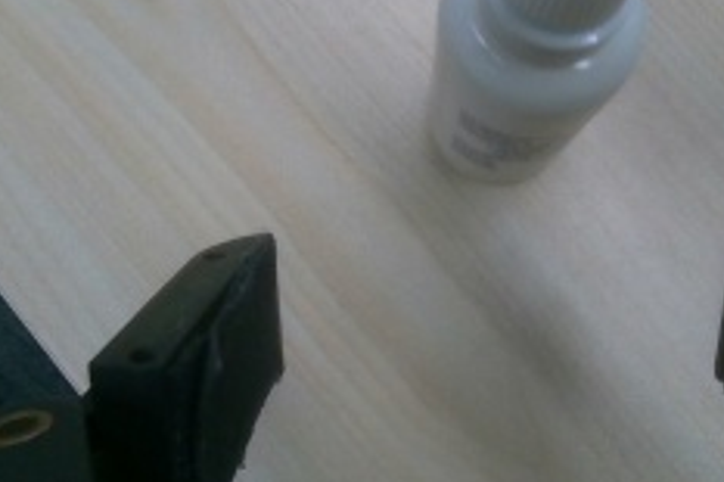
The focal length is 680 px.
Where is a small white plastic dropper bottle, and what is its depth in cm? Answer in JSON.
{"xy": [542, 29], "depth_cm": 8.5}
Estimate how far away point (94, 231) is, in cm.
13.8
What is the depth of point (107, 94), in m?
0.142
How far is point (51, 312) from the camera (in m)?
0.135
